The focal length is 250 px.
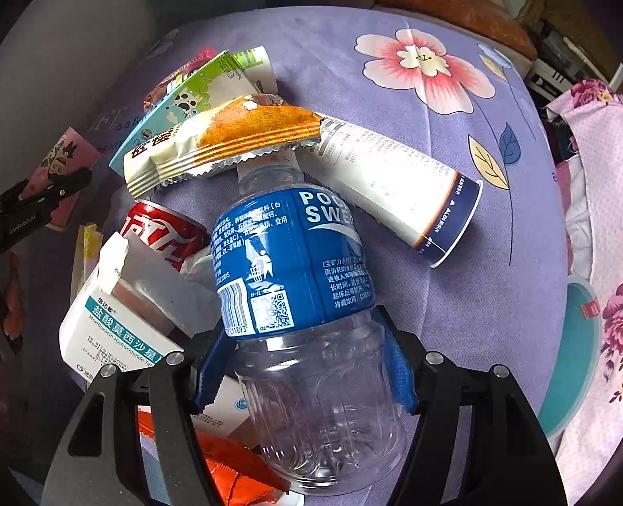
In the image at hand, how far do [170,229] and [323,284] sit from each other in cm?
9.1

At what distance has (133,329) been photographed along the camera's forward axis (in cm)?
8.4

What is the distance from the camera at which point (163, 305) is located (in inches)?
3.64

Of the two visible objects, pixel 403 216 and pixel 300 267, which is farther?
pixel 403 216

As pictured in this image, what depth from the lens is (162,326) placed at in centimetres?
9.5

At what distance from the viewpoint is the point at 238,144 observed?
0.270 feet

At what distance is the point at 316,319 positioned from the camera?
0.079 metres

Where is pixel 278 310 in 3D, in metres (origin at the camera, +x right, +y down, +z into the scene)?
(-0.011, 0.019, 0.079)

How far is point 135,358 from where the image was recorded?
0.085 m

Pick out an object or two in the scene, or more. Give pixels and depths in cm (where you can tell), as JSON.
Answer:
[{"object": "clear plastic bottle", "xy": [306, 311]}, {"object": "snack wrapper", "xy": [225, 144], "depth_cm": 8.2}]

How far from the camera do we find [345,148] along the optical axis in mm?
121

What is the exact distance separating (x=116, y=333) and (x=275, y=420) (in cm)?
8.0

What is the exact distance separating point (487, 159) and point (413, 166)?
113mm

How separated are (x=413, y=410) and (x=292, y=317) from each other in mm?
54

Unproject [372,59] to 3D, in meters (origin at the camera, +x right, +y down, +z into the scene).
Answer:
(0.065, -0.201, 0.191)

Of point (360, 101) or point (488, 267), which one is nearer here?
point (488, 267)

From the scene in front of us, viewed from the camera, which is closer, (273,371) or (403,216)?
(273,371)

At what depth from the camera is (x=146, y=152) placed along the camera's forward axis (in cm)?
8.2
